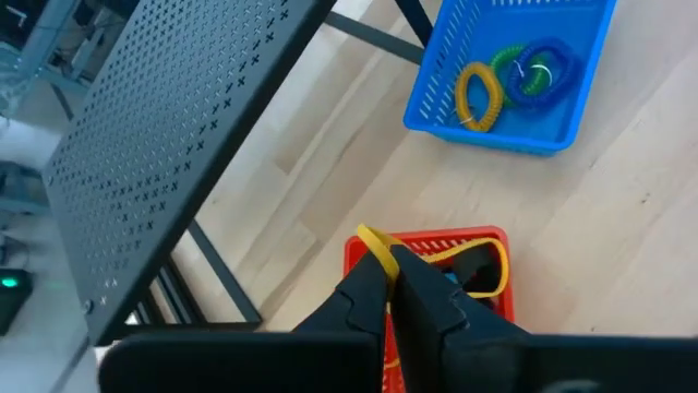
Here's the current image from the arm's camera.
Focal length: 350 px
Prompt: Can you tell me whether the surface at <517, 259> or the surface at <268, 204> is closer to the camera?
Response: surface at <517, 259>

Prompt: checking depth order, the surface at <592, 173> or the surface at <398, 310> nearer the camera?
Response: surface at <398, 310>

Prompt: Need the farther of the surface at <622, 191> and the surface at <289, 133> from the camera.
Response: surface at <289, 133>

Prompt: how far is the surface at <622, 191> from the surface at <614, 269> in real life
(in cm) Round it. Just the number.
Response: 5

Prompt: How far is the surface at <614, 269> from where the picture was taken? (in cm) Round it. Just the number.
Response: 23

